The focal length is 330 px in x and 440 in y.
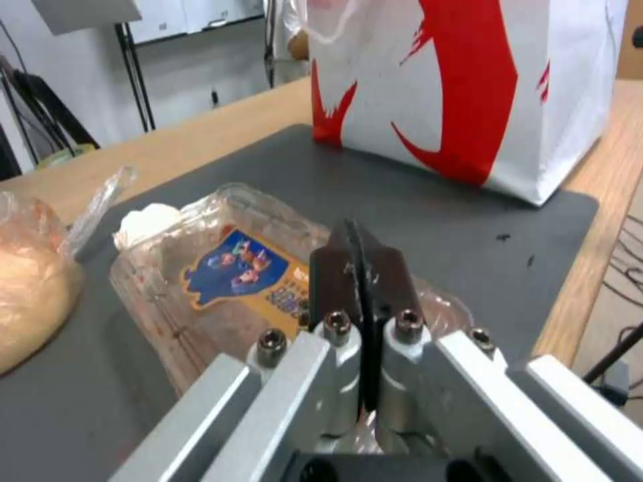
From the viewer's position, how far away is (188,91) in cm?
280.1

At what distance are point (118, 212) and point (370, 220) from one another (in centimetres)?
27.1

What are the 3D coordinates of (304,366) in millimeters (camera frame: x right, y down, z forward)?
(-4, 22, 77)

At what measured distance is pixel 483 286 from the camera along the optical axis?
8.21 inches

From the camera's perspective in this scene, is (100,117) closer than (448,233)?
No

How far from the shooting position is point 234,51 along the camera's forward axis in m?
2.988

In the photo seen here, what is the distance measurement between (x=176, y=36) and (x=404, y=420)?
2874 millimetres

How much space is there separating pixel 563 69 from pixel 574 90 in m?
0.031

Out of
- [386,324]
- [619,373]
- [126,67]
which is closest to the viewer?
[386,324]

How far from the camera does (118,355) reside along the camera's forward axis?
0.197 meters

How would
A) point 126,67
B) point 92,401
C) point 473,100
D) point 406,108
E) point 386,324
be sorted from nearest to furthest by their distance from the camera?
point 386,324, point 92,401, point 473,100, point 406,108, point 126,67

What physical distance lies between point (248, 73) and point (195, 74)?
1.769 ft

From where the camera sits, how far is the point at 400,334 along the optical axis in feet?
0.300

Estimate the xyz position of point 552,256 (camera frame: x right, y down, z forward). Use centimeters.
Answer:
(16.0, 0.7, 22.2)

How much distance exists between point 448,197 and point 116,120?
9.258 feet

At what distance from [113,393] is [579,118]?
373mm

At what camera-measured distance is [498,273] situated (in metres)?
0.215

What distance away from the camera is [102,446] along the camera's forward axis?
155 millimetres

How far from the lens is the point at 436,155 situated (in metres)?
0.295

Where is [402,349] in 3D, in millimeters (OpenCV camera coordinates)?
(23, 22, 89)

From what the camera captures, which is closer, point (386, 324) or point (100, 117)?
point (386, 324)

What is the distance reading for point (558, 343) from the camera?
176 mm

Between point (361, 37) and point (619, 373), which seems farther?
point (619, 373)
